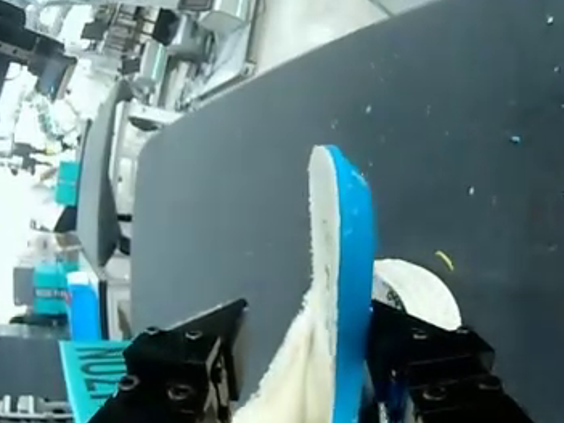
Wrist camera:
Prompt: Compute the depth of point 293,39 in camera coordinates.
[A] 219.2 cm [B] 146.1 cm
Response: B

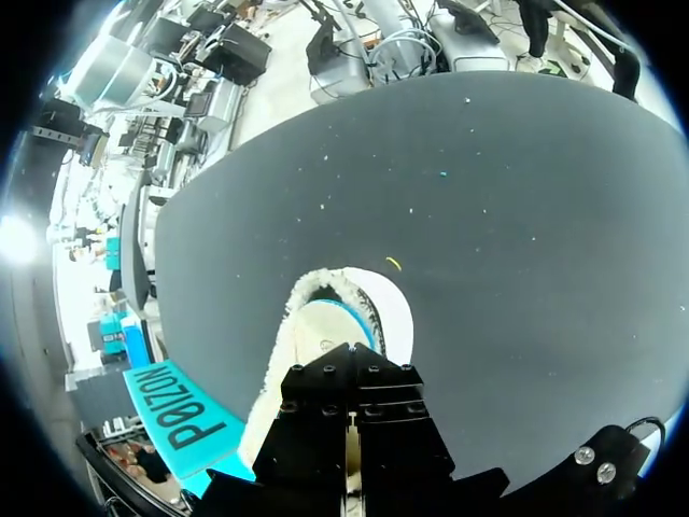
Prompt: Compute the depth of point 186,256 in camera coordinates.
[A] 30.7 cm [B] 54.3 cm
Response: A

